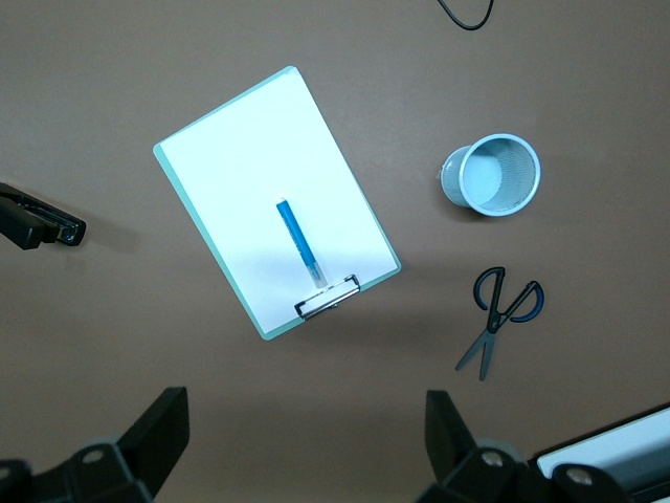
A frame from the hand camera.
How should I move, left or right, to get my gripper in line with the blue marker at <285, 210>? left
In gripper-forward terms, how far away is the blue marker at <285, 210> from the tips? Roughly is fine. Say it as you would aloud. three hundred eighty-seven millimetres
